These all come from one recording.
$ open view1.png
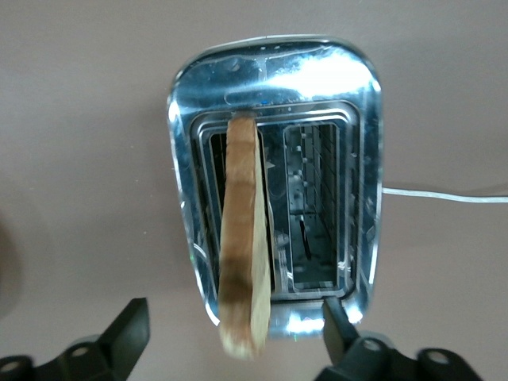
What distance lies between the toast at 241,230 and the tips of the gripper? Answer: roughly 4.0 cm
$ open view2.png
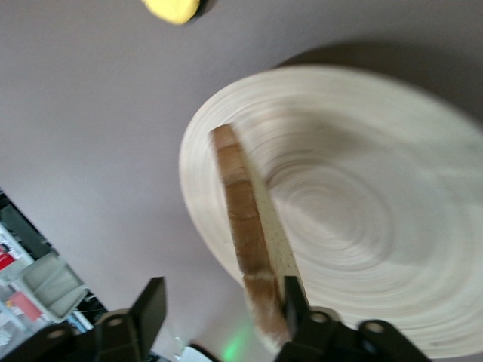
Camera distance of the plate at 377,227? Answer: roughly 23.9 cm
